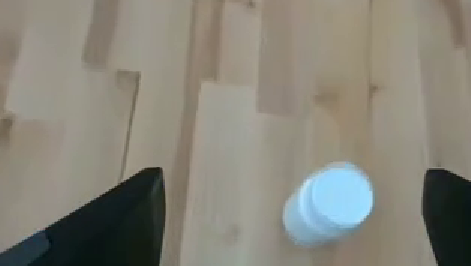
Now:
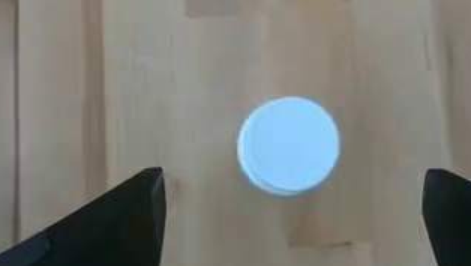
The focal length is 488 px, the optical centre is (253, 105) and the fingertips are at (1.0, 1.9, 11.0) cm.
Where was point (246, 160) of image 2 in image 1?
[290, 219]
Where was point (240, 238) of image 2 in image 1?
out of view
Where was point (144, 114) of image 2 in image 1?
[219, 175]
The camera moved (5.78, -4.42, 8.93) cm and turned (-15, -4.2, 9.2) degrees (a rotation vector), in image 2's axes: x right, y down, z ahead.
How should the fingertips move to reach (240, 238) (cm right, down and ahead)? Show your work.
Same point in image 1: out of view, so can't triangulate
Estimated depth ≈ 24.3 cm
Right of the camera = (x - centre x) × depth / focal length = (240 - 253) × 24.3 / 488 = -0.6 cm
Down from the camera = (y - centre y) × depth / focal length = (238 - 105) × 24.3 / 488 = 6.6 cm
Offset = (right, down, depth) - fingertips = (-0.6, 6.6, 24.3) - (1.0, 1.9, 11.0) = (-1.6, 4.7, 13.3) cm
If I closed now, would that point be between the fingertips? no
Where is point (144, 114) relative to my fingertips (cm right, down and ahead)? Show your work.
Same point in image 1: (219, 175)
Lens distortion: small
Corrected for the turn = (219, 175) rotated by (15, 4.2, -9.2) degrees = (256, 49)
Parallax in x = 256 - 144 = 112 px
Pixels from centre = 256 - 253 = 3 px
Depth = (focal length × move right - pixels from centre × move ahead) / parallax = (488 × 5.78 - 3 × 8.93) / 112 = (2820.64 - 26.79) / 112 = 2793.85 / 112 = 24.9 cm
Right of the camera = (x - centre x) × depth / focal length = (144 - 253) × 24.9 / 488 = -5.6 cm
Down from the camera = (y - centre y) × depth / focal length = (114 - 105) × 24.9 / 488 = 0.5 cm
Offset = (right, down, depth) - fingertips = (-5.6, 0.5, 24.9) - (1.0, 1.9, 11.0) = (-6.6, -1.4, 13.9) cm
If I closed now, would that point be between the fingertips? no
